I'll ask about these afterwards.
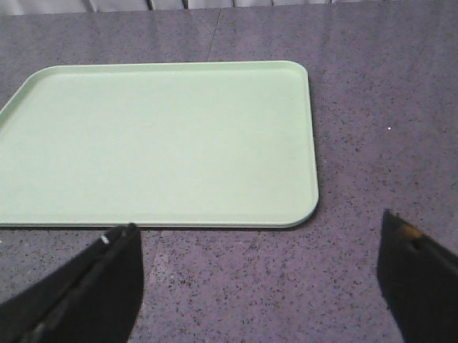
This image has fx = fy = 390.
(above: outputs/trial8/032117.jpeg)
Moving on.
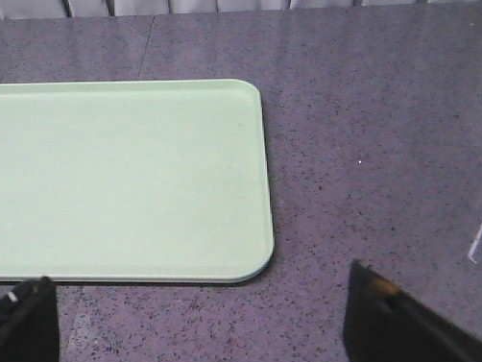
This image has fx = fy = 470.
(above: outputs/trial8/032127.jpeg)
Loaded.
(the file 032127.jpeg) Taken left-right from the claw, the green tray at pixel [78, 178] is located 4.2 in left.
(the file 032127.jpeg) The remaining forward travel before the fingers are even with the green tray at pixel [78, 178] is 12.0 in.
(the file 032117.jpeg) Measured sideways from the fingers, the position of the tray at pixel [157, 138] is 4.3 in left.
